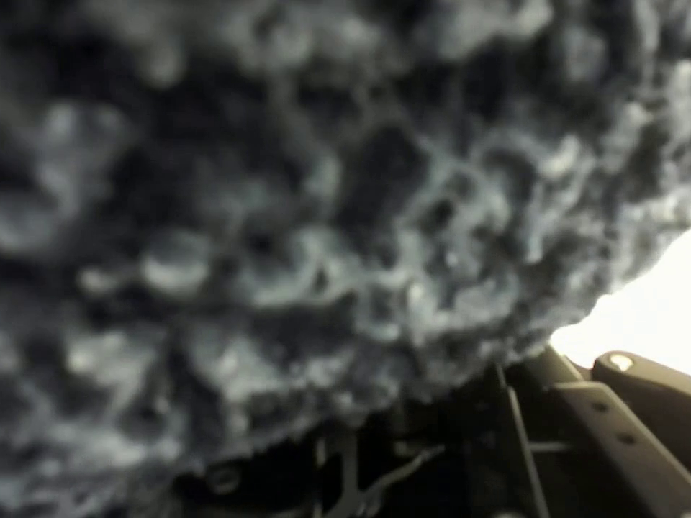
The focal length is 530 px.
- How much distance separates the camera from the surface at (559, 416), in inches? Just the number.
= 4
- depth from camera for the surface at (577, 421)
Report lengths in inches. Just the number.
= 4
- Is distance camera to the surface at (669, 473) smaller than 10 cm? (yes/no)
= Yes
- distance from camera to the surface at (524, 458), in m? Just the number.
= 0.08
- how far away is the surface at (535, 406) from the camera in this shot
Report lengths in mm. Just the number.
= 111
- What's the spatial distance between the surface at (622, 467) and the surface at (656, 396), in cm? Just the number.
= 4
